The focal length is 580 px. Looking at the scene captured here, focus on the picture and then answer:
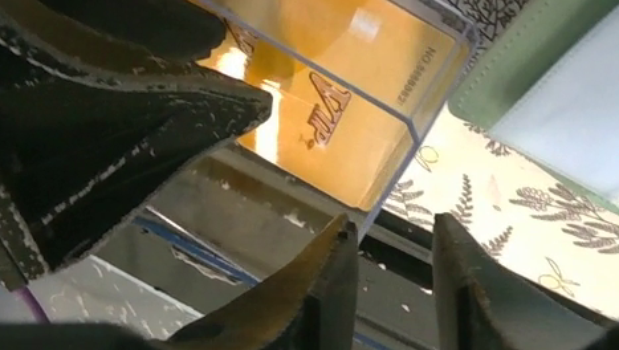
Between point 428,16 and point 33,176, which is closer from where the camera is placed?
point 33,176

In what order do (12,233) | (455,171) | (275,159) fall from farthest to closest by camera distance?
(275,159), (455,171), (12,233)

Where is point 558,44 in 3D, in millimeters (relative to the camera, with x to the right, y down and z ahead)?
(68, -36, 147)

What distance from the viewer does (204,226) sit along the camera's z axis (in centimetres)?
31.6

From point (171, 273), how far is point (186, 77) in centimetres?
22.3

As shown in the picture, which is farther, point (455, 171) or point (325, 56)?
point (455, 171)

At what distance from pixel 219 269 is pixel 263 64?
0.16 meters

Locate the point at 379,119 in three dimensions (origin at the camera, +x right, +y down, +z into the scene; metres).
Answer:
(0.025, -0.019, 0.197)

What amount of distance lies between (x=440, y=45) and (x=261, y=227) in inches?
5.84

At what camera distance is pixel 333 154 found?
0.22 meters

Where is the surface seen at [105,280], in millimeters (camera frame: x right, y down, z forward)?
(-133, 70, 408)

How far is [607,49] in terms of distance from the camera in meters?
0.14

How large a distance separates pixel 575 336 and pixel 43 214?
121mm

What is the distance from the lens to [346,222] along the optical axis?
13.9 cm

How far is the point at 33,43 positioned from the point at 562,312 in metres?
0.10

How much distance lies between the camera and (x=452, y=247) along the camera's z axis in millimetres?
114

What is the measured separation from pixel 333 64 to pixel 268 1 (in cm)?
2.9

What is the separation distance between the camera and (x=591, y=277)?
0.690 ft

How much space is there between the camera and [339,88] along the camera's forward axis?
0.640 feet

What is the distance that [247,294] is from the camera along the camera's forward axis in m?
0.10

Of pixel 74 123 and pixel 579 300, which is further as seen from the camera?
pixel 579 300

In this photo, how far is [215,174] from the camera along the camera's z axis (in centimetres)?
28.6

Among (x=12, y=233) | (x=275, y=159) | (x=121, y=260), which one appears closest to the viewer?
(x=12, y=233)
